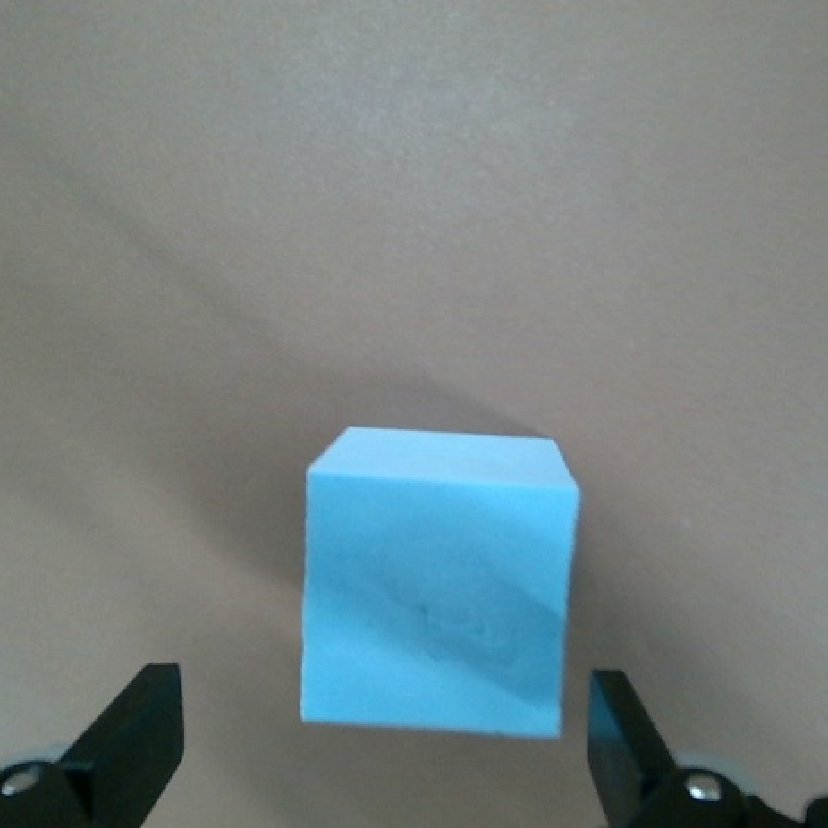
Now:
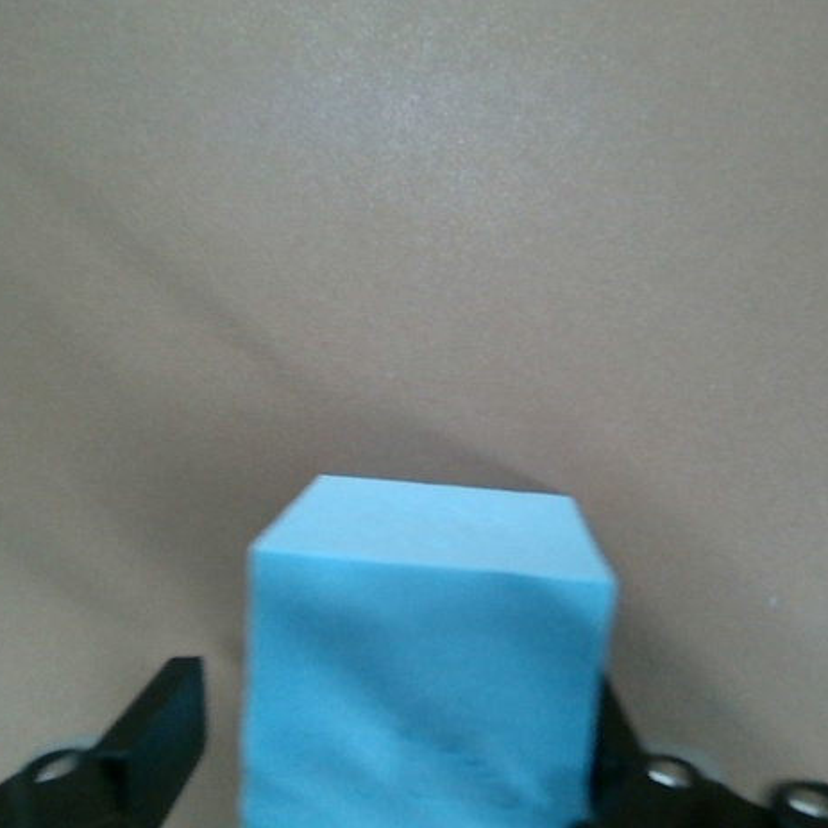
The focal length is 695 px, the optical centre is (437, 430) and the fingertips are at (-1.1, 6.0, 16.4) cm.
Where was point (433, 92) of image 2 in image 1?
[399, 107]
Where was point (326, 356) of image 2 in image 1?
[316, 326]
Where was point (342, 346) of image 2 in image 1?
[329, 317]
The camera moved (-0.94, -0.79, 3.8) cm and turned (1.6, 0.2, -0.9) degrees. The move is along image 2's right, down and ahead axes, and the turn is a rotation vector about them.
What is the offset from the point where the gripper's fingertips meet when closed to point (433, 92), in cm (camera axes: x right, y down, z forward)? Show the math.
Match in image 1: (399, 107)
Lens distortion: small
Corrected for the turn = (399, 107) rotated by (-1.6, -0.2, 0.9) degrees = (402, 130)
Parallax in y = 130 - 92 = 38 px
Pixels from centre = 130 - 430 = -300 px
Depth = (focal length * move down - pixels from centre * move ahead) / parallax = (695 * (-0.79) - (-300) * 3.8) / 38 = (-549.05 - (-1140)) / 38 = 590.95 / 38 = 15.6 cm
Right of the camera = (x - centre x) * depth / focal length = (433 - 437) * 15.6 / 695 = -0.1 cm
Down from the camera = (y - centre y) * depth / focal length = (92 - 430) * 15.6 / 695 = -7.6 cm
Offset = (right, down, depth) - fingertips = (-0.1, -7.6, 15.6) - (-1.1, 6.0, 16.4) = (1.0, -13.6, -0.8) cm
Between the fingers? no
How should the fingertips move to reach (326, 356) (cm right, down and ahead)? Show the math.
Match in image 1: (316, 326)
Lens distortion: small, but the parallax is too slight for a reliable depth
Depth ≈ 16.7 cm
Right of the camera = (x - centre x) * depth / focal length = (326 - 437) * 16.7 / 695 = -2.7 cm
Down from the camera = (y - centre y) * depth / focal length = (356 - 430) * 16.7 / 695 = -1.8 cm
Offset = (right, down, depth) - fingertips = (-2.7, -1.8, 16.7) - (-1.1, 6.0, 16.4) = (-1.6, -7.8, 0.3) cm
Between the fingers? no
